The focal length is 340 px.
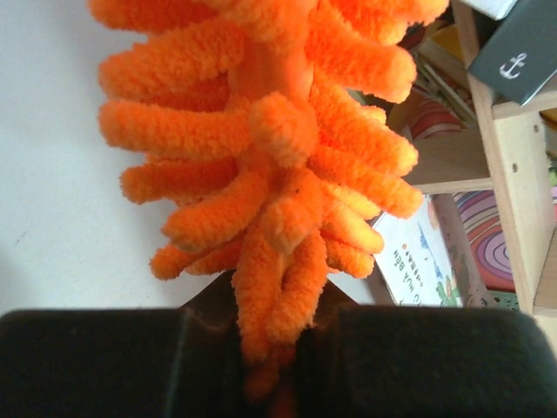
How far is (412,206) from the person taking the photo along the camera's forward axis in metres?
0.090

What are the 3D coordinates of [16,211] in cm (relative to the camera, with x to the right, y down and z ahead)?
(-20.1, 0.2, 25.9)

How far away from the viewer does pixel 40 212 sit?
0.269 m

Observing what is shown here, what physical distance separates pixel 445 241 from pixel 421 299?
0.090 m

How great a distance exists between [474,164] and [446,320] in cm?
32.8

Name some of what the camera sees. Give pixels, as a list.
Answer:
- strands [278, 175]

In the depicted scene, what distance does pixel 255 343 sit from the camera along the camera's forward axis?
0.244ft

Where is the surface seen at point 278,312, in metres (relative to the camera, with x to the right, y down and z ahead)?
(0.000, 0.023, 0.075)

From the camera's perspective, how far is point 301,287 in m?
0.080

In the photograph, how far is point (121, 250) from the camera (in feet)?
1.013

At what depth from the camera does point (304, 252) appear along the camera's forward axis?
0.085 meters

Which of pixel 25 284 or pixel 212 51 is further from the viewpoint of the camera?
pixel 25 284

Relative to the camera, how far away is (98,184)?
0.298 meters

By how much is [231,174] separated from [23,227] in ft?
0.830

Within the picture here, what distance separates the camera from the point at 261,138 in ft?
0.235

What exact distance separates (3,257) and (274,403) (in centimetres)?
27.1

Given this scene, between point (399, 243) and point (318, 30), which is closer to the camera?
point (318, 30)

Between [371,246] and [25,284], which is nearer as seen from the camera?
[371,246]
